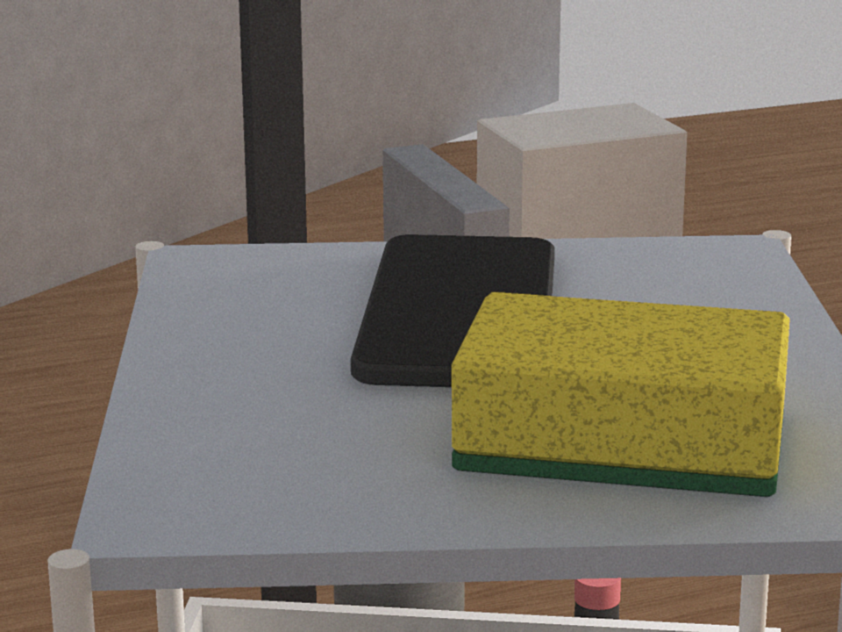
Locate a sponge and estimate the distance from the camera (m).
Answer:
(622, 393), 0.629 m

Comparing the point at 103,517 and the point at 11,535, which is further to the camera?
the point at 11,535

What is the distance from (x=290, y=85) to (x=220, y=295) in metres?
2.086

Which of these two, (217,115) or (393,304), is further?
(217,115)

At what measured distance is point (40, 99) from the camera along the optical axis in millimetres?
4773

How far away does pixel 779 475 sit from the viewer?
648 mm

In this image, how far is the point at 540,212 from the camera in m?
3.948

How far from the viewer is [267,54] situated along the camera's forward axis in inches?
111.61

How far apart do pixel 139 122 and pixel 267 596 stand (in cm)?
217.0

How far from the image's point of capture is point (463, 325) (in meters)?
0.750

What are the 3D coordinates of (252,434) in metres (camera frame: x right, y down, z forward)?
(-0.057, 0.040, 0.679)

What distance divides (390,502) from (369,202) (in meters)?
4.953

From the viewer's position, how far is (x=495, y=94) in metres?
6.271

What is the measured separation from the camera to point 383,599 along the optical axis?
1.300 metres

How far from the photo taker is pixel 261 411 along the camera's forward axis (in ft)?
2.287

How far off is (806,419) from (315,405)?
171 millimetres

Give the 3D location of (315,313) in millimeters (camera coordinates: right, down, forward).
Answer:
(-42, -1, 785)

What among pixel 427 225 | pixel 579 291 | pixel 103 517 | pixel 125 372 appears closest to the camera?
pixel 103 517
